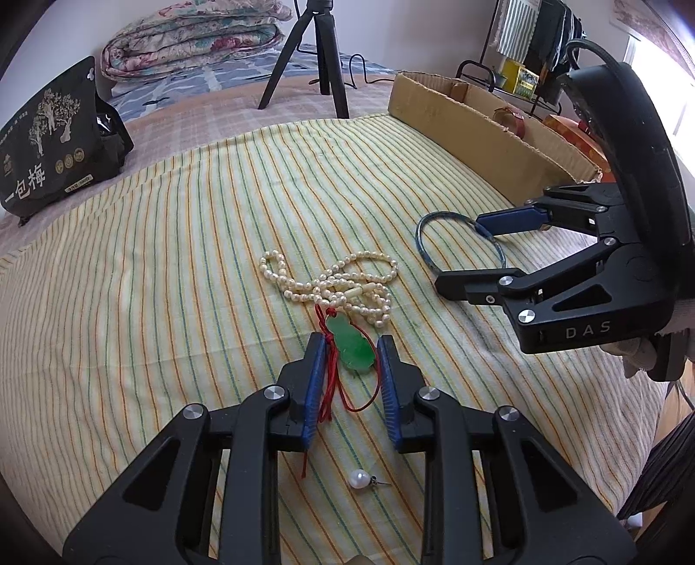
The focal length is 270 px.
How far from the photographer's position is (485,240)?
18.1 cm

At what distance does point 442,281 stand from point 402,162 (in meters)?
0.136

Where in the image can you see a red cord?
[332, 383]

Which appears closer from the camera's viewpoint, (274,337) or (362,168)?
(274,337)

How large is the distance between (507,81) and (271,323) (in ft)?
7.759

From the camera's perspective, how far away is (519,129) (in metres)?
0.269

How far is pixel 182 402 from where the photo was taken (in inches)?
3.77

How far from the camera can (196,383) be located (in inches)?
4.02

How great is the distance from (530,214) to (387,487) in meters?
0.186

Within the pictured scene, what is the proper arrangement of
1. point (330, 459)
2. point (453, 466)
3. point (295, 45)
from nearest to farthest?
point (453, 466), point (330, 459), point (295, 45)

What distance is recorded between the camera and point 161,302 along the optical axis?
123 mm

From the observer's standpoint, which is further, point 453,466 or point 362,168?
point 362,168

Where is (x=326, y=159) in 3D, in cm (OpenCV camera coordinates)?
(-1.9, -9.9, 21.9)

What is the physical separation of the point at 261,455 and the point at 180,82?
33.12 inches

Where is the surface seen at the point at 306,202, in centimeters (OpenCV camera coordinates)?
(-3.0, -5.0, 18.1)

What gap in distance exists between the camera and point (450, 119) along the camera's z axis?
22.8cm

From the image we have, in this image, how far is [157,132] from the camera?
254 mm

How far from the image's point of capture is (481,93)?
1.038ft
